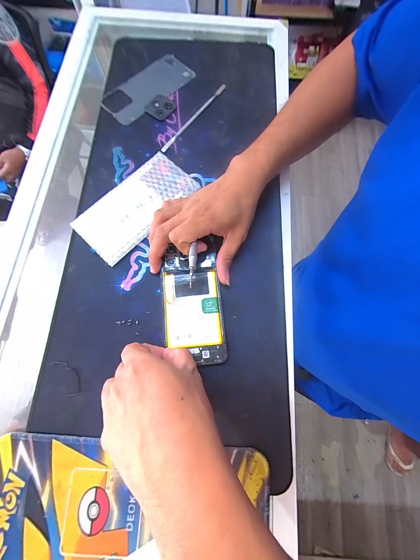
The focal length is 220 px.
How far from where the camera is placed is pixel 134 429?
0.488ft

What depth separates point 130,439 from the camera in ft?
0.484

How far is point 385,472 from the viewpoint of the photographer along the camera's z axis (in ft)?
3.681

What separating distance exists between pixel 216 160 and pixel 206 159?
0.016 meters

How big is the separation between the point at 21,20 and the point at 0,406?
157.3 cm

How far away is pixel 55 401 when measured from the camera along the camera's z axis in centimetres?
24.5

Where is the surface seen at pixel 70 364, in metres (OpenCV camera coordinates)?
(-0.167, 0.101, 0.257)

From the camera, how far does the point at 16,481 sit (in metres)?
0.224

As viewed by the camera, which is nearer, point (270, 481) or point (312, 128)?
point (270, 481)

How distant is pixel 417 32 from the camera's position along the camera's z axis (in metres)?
0.208

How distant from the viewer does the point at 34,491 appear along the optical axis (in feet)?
0.729

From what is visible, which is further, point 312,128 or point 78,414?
point 312,128

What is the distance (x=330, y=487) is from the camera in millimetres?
1087

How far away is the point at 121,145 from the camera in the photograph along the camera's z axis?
335 mm

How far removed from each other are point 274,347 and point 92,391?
8.77 inches

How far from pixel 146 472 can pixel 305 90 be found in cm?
43.3

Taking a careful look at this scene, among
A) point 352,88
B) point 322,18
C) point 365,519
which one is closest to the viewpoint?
point 352,88

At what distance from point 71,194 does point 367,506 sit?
2.119 metres

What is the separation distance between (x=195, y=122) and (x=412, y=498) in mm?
1856

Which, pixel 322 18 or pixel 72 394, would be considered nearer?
pixel 72 394

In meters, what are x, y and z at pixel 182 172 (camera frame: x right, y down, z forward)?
(-0.040, -0.160, 0.319)

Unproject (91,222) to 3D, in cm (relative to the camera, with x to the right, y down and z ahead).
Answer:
(-16.4, -7.9, 29.6)

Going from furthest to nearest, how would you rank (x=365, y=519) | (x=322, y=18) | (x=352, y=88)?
(x=322, y=18), (x=365, y=519), (x=352, y=88)
